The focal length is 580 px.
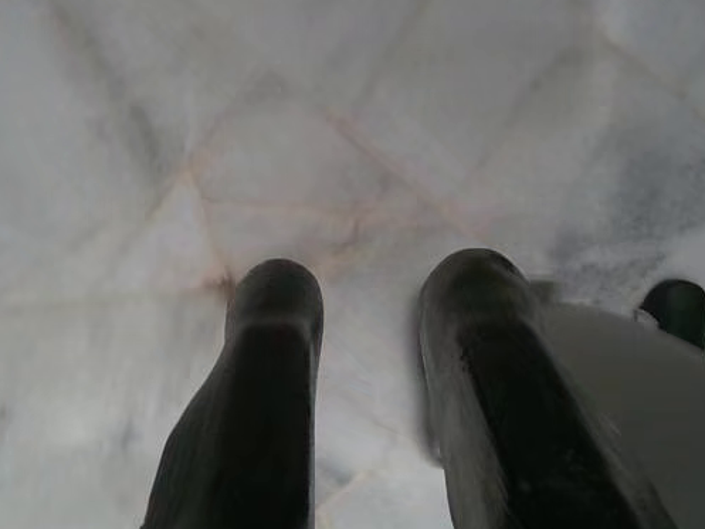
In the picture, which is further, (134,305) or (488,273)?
(134,305)

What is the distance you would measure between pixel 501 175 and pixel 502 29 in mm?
150

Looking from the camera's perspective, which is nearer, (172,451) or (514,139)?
(172,451)

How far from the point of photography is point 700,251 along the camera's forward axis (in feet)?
1.981

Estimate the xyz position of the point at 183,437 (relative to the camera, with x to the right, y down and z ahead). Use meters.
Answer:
(-0.018, 0.018, 0.061)

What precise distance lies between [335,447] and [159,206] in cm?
32.8

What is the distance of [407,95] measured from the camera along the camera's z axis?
606 millimetres

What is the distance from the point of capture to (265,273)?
85mm

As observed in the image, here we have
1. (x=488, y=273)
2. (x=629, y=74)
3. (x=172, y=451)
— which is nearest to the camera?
(x=172, y=451)

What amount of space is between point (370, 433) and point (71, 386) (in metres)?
0.346

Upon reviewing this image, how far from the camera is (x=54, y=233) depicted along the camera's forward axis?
63.6 cm

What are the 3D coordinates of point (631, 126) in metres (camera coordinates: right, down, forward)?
(0.286, -0.141, 0.601)

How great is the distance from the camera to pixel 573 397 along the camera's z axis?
69 mm

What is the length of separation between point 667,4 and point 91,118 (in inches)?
24.32

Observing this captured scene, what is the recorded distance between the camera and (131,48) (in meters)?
0.619

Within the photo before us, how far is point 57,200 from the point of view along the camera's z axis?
63.3 cm

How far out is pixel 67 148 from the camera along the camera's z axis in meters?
0.629

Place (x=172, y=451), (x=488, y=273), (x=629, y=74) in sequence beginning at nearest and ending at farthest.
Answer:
(x=172, y=451)
(x=488, y=273)
(x=629, y=74)

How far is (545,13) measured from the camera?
0.599m

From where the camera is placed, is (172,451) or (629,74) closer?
(172,451)

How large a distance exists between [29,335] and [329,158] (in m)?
0.400

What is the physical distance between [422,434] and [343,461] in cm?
9.1

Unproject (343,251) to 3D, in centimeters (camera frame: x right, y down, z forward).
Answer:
(-1.0, -1.3, 61.8)
